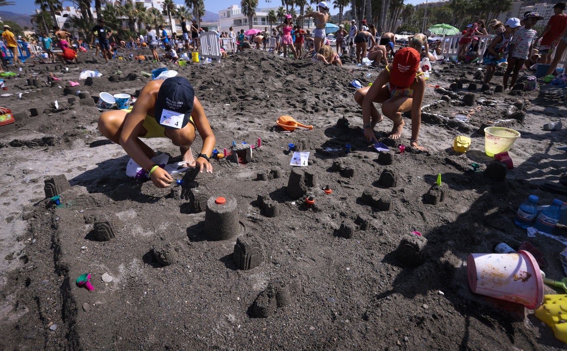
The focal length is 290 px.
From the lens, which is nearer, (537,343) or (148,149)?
(537,343)

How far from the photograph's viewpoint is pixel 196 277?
2232 mm

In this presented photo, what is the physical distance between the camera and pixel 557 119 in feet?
19.5

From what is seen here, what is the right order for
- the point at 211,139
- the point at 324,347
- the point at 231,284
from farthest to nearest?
the point at 211,139 > the point at 231,284 > the point at 324,347

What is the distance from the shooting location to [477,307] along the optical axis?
6.50ft

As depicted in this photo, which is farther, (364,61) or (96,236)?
(364,61)

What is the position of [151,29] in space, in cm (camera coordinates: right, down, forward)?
(-665, -734, 1433)

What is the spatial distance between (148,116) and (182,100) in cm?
77

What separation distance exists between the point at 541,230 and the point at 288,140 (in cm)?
328

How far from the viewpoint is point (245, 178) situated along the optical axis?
11.9 feet

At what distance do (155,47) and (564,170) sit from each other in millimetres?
14556

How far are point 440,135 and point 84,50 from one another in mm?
23686

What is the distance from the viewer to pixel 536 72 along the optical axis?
9688 mm

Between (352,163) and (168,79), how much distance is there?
2496 mm

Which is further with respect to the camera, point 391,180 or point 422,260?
point 391,180

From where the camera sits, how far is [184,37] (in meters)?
18.0

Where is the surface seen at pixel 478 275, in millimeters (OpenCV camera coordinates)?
(1373, 708, 2012)

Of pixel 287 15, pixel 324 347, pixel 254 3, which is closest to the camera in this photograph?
pixel 324 347

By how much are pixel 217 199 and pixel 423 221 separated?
2053 mm

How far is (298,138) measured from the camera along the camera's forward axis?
473cm

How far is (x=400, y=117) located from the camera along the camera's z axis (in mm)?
4598

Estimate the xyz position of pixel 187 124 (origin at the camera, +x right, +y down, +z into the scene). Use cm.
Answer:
(-109, -58, 322)

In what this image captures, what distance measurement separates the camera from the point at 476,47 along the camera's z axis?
12.5 m
